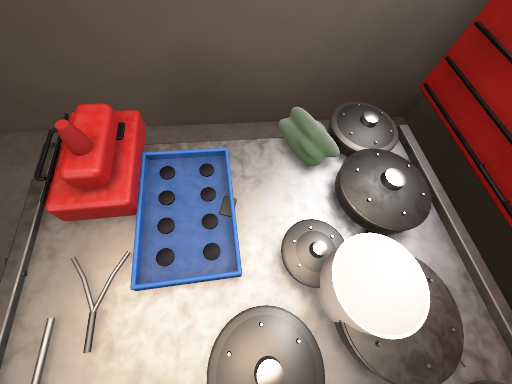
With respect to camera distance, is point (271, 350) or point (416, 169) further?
point (416, 169)

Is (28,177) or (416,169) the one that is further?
(28,177)

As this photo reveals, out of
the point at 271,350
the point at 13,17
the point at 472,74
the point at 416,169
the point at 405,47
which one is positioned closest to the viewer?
the point at 271,350

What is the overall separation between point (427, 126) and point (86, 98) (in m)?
3.15

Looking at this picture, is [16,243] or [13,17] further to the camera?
[13,17]

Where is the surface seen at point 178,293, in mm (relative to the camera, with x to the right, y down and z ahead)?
(-291, 381, 901)

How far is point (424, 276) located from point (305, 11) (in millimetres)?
1707

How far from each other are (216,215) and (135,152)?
442 mm

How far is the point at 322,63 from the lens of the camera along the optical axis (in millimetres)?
1973

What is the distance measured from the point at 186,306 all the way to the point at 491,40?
5.804 feet

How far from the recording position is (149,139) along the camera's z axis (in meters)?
2.24

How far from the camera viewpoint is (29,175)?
1961 mm

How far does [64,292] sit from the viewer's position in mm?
866

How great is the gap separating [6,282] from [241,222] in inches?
33.54

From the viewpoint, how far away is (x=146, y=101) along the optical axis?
2.05m

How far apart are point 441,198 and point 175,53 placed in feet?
6.19

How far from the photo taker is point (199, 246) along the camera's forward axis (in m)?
0.98

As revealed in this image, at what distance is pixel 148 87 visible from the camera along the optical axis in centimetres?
193.8

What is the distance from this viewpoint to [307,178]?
1196 mm

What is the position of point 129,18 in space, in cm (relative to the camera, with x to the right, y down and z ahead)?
(-78.8, -108.1, 149.5)

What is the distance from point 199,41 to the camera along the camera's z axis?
1678 millimetres

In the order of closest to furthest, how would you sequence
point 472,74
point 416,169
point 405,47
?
1. point 416,169
2. point 472,74
3. point 405,47

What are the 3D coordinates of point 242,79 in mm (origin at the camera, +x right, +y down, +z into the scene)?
(-112, -937, 1998)
